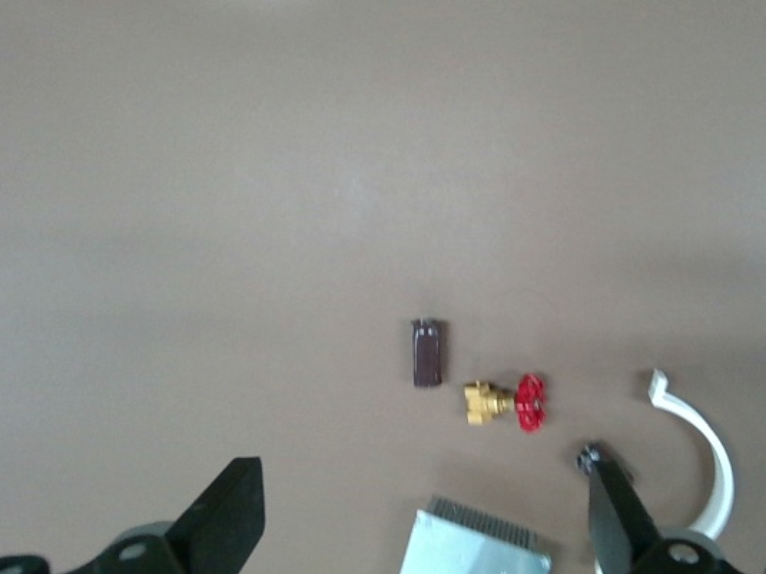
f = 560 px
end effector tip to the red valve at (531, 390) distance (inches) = 13
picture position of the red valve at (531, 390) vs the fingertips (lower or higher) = higher
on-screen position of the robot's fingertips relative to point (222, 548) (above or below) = above
